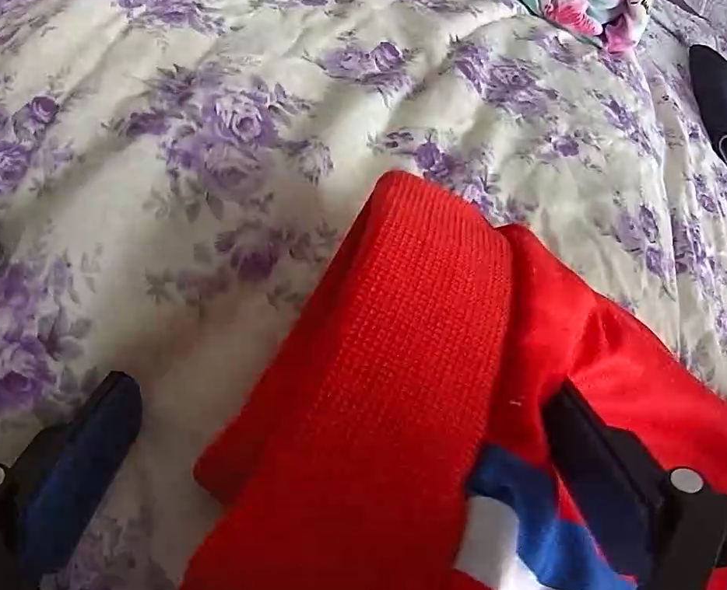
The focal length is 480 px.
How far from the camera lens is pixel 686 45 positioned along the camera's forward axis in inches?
18.97

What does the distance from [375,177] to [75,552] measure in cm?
14.5

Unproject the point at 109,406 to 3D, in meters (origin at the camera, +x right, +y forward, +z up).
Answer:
(-0.051, 0.086, -0.024)

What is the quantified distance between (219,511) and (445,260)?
0.240 ft

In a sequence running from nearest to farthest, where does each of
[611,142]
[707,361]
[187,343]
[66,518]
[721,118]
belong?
[66,518] → [187,343] → [707,361] → [611,142] → [721,118]

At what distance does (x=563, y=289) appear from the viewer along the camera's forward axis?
0.11 meters

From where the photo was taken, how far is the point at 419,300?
3.63 inches

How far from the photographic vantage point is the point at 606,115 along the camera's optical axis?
9.60 inches

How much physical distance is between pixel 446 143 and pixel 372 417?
13.9cm

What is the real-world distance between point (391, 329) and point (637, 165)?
0.703 ft

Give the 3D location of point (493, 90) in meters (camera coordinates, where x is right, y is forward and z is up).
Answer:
(0.068, 0.222, 0.103)

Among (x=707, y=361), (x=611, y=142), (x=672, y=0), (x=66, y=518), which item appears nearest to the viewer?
(x=66, y=518)

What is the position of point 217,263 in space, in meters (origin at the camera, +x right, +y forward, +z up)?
(-0.039, 0.122, 0.008)

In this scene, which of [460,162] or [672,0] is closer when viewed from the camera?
[460,162]

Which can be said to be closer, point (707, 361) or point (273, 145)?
point (273, 145)

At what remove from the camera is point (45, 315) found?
9.5 cm

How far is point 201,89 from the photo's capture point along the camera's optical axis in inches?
6.14

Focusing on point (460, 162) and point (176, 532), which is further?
point (460, 162)

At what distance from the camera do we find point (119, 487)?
8.7 centimetres

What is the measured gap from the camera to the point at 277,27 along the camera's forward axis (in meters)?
0.19

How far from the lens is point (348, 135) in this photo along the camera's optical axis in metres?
0.17

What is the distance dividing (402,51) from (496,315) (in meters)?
0.17

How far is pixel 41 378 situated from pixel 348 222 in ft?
0.33
